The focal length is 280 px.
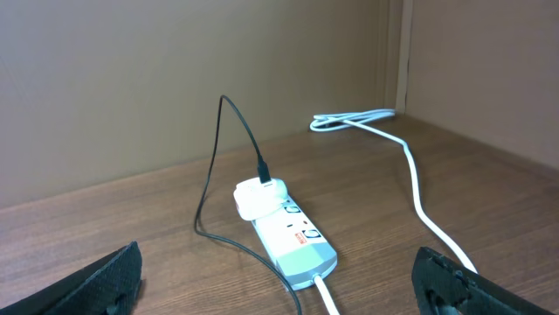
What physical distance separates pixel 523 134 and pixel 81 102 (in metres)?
0.754

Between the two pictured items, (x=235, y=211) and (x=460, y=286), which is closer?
(x=460, y=286)

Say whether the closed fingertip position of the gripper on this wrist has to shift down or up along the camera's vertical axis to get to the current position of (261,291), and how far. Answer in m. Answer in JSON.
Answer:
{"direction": "down", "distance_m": 0.108}

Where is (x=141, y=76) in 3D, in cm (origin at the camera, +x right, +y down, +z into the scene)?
(-25.1, -14.8, 52.3)

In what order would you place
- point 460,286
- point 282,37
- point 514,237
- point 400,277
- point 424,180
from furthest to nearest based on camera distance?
point 282,37, point 424,180, point 514,237, point 400,277, point 460,286

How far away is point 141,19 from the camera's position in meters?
0.488

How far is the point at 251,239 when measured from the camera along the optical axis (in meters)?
0.371

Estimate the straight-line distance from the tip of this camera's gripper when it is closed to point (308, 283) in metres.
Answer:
0.219

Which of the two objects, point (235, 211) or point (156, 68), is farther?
point (156, 68)

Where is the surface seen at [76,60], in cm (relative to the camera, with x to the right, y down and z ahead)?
(-34.4, -16.4, 48.2)

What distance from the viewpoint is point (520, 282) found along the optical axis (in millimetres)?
270

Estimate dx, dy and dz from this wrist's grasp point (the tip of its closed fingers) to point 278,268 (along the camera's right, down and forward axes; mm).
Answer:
(2, 87, 215)

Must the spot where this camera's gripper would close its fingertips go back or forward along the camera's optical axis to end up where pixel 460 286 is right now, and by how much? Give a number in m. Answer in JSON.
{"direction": "back", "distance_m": 0.024}

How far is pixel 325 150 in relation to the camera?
0.571m

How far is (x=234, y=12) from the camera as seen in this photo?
1.738 ft

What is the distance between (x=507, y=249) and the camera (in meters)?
0.304

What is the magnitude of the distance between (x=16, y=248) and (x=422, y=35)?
2.688 ft

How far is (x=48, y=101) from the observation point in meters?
0.492

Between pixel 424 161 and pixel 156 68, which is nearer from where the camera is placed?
pixel 424 161

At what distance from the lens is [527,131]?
44.3 cm

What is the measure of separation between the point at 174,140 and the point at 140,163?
0.084m

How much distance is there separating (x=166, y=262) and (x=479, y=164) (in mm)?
495

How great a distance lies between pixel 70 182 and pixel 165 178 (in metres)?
0.190

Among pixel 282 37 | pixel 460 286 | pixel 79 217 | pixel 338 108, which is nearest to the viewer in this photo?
pixel 460 286

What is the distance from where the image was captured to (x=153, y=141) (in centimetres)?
57.5

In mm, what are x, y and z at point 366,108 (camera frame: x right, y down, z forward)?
(224, -121, 705)

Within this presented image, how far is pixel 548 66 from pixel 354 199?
332 millimetres
